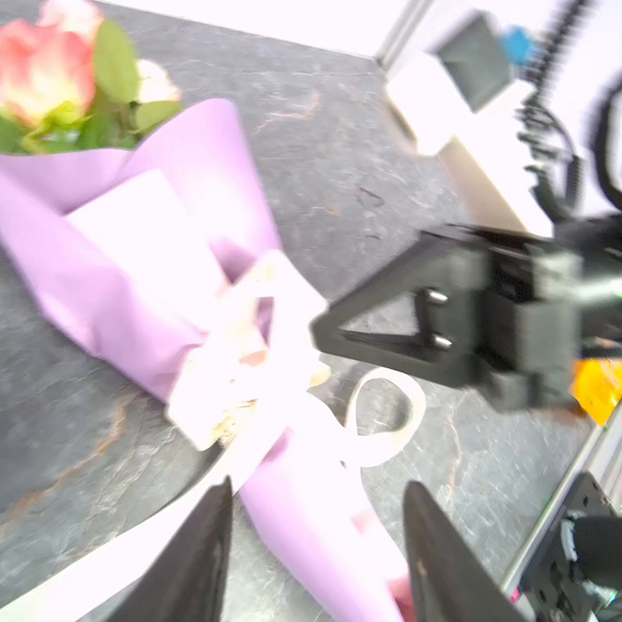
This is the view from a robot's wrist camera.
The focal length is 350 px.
What lateral offset do the fingertips have to make up to be aligned with the lilac paper cone at <18, 193> (centimeters)?

Roughly 16.7 centimetres to the left for the lilac paper cone at <18, 193>.

I want to know how far the lilac paper cone at <18, 193> is from the camera. Report lengths in centimeters.

I'd say 20.3 centimetres.

Find the gripper-frame vertical offset from the pointing axis to the lilac paper cone at <18, 193>. Report lengths in centimeters.

Around 5.1 centimetres up, I think.

